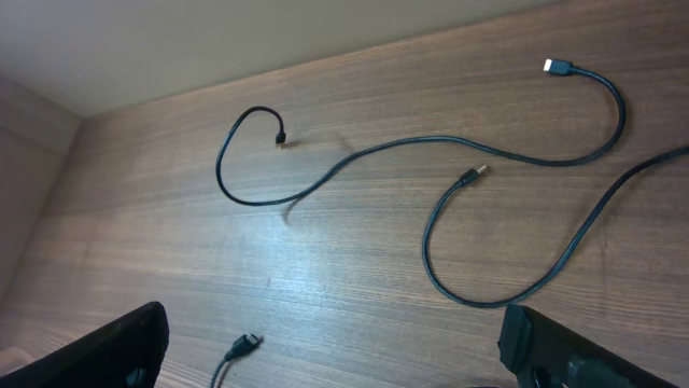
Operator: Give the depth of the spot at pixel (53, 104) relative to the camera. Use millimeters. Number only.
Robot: 871
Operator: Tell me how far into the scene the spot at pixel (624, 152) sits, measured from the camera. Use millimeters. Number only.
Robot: 347
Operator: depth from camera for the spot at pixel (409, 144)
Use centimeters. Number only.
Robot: 45.9
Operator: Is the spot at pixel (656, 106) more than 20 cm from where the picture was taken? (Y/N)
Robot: Y
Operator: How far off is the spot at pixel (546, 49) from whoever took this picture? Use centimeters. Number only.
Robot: 42.3
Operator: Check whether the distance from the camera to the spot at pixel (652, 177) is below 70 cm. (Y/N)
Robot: Y
